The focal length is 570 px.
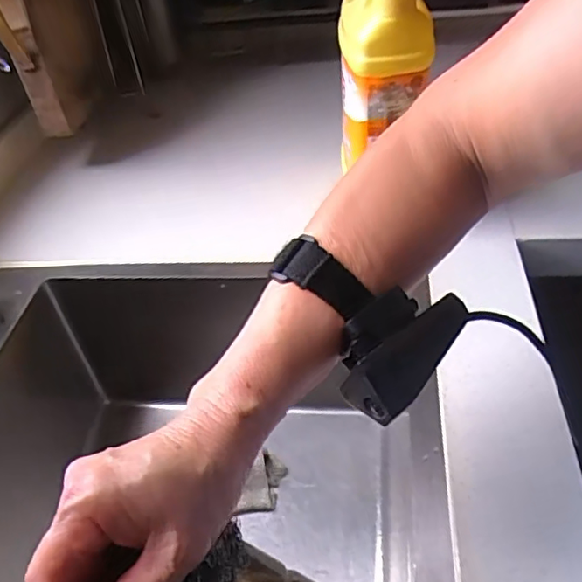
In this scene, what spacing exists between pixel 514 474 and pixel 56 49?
0.71m

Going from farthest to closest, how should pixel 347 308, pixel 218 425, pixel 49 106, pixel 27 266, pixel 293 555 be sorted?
1. pixel 49 106
2. pixel 27 266
3. pixel 293 555
4. pixel 347 308
5. pixel 218 425

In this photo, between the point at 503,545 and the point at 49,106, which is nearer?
the point at 503,545

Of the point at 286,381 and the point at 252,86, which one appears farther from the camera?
the point at 252,86

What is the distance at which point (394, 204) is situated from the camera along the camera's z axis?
28.7cm

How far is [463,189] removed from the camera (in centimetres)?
30.3

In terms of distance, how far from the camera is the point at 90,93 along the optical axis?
0.81 meters

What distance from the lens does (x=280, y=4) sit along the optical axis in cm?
94.0

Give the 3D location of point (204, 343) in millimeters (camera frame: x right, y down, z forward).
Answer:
(-133, 83, 870)

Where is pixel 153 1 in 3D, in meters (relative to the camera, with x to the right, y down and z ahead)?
(-0.241, -0.497, 1.049)

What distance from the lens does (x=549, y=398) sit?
0.41 m

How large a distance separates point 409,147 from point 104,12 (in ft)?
2.30

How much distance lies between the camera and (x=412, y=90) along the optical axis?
1.683 feet

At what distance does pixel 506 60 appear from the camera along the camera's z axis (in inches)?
10.62

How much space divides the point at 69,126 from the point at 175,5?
0.50 metres

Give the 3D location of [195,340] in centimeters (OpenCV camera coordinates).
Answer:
(-14.6, 7.7, 86.0)

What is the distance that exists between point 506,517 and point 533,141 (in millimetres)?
222

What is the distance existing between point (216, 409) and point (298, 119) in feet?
2.40

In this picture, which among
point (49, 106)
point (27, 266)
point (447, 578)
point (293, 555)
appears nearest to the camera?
point (447, 578)

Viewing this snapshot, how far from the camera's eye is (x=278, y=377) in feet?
0.86

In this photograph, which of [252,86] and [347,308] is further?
[252,86]

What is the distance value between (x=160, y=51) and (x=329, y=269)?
795mm

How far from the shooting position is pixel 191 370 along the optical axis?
0.88 metres
